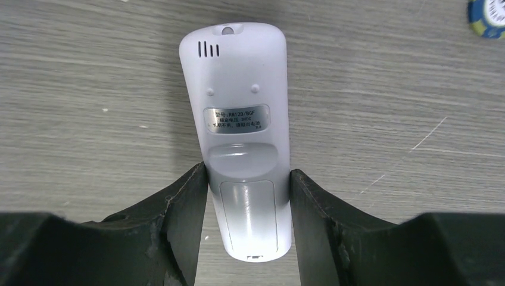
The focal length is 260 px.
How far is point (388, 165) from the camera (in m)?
0.175
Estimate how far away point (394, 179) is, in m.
0.180
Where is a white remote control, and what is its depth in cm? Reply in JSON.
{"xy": [234, 58], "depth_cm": 10.6}
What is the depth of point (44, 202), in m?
0.161
